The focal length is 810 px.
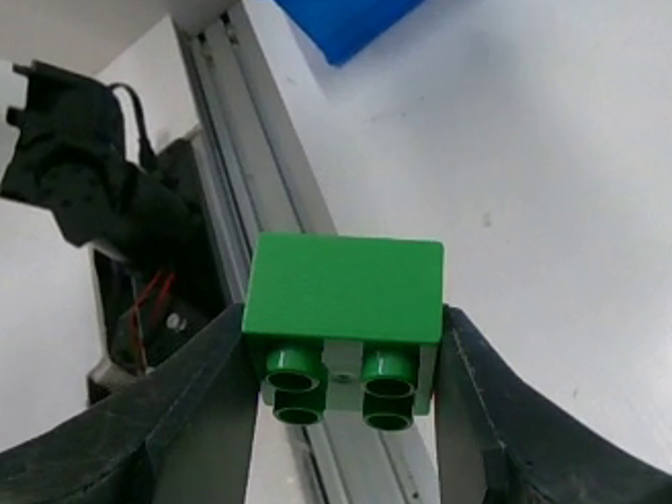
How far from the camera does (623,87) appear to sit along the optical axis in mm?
423

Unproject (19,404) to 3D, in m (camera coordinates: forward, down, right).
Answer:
(0.614, 0.113, -0.235)

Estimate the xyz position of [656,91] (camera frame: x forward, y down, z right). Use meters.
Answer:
(0.408, -0.084, 0.168)

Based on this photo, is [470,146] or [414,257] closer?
[414,257]

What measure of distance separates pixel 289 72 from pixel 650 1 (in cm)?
27.9

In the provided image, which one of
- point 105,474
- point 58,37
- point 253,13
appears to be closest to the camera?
point 105,474

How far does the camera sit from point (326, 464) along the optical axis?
1.403ft

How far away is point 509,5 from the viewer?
509 millimetres

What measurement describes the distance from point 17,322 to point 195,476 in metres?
0.628

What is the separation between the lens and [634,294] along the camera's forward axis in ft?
1.191

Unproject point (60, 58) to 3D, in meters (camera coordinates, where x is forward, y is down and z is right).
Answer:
(0.785, -0.188, -0.267)

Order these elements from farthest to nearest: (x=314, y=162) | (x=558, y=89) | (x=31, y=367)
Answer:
1. (x=31, y=367)
2. (x=314, y=162)
3. (x=558, y=89)

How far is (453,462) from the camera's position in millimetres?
107

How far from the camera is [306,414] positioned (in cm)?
14.8

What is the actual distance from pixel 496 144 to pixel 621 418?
180 mm

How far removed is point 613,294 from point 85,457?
0.327 metres

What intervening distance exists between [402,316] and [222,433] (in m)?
0.034

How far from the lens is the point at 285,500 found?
1.372 ft

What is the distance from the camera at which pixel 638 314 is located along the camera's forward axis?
356 mm

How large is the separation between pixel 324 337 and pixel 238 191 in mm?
475

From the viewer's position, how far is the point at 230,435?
118 mm

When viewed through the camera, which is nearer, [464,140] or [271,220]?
[464,140]

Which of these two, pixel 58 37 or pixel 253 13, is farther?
pixel 58 37
